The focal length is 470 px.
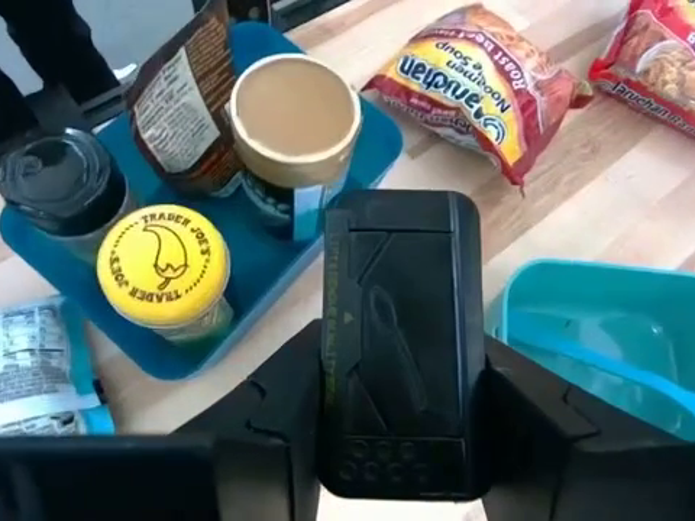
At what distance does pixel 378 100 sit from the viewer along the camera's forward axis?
13.85 inches

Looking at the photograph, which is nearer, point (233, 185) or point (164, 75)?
point (164, 75)

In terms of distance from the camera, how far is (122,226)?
185 mm

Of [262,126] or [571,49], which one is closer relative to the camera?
[262,126]

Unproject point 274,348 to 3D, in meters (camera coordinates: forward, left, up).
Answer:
(0.286, 0.044, -0.053)

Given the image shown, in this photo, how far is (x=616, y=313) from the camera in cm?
31.2

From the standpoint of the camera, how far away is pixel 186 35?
0.697 feet

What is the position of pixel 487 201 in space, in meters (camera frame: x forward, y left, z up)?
(0.336, -0.100, 0.042)

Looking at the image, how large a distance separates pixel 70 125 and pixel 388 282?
0.306 metres

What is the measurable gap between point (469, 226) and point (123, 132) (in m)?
0.230

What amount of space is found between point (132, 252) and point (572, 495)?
0.168 metres

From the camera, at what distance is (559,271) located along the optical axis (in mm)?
268

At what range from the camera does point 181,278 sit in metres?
0.181

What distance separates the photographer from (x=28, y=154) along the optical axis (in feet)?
0.630

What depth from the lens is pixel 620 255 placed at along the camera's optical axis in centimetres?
33.5
